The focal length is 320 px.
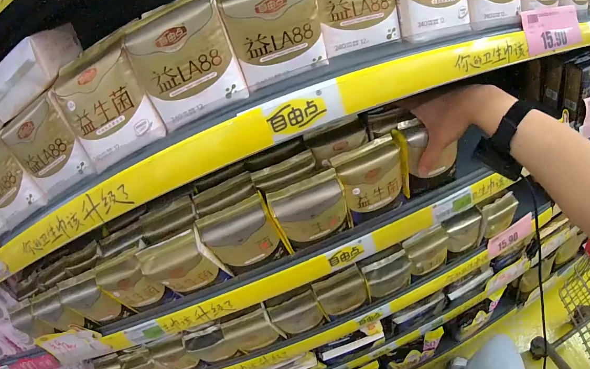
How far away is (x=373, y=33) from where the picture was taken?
311mm

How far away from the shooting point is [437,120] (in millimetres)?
384

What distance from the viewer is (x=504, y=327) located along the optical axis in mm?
986

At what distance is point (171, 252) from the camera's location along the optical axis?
1.221ft

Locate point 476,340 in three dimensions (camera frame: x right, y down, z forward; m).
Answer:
(0.603, 0.541, 0.876)

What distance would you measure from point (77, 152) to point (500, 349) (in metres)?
0.795

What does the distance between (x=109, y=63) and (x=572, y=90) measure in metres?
0.761

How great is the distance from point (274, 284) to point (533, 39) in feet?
1.667

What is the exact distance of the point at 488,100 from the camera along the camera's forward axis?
319 millimetres

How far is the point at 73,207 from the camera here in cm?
29.3

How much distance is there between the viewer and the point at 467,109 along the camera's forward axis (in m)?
0.342

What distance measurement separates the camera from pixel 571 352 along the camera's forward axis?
2.293 ft

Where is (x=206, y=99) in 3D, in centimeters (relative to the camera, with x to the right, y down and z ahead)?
(-8.8, -8.2, 29.7)

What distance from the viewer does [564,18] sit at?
0.296m

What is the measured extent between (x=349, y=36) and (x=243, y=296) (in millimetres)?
379

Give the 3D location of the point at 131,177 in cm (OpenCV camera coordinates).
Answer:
(-16.8, -0.7, 29.8)
